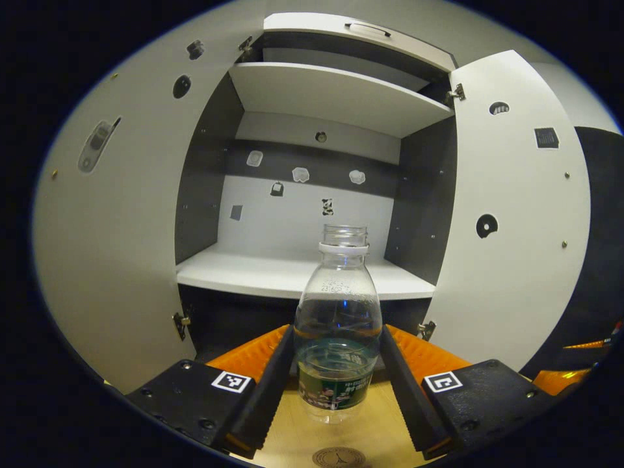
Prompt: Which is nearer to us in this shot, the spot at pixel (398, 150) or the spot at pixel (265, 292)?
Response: spot at pixel (265, 292)

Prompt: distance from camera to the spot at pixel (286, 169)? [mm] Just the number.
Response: 534

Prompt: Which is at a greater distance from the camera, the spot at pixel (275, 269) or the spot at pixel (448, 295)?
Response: spot at pixel (275, 269)

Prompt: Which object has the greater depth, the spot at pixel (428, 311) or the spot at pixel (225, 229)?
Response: spot at pixel (225, 229)

